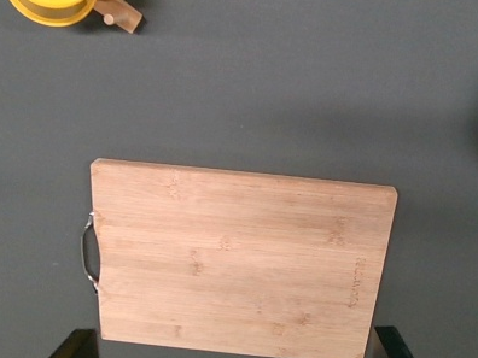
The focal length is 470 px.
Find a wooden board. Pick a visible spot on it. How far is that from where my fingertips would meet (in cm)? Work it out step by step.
Where the fingertips would meet: at (237, 357), depth ~ 16.4 cm
Wooden board: at (223, 260), depth ~ 53.6 cm
Forward = object depth - fingertip depth = 53.6 - 16.4 = 37.2 cm
Right of the fingertips ~ -3.9 cm
Down from the fingertips ~ 2.9 cm
Total distance = sqrt(forward**2 + right**2 + down**2) = sqrt(37.2**2 + (-3.9)**2 + 2.9**2) = 37.5 cm
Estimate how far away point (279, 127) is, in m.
0.49
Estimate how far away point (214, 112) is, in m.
0.49
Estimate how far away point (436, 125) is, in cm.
48.3
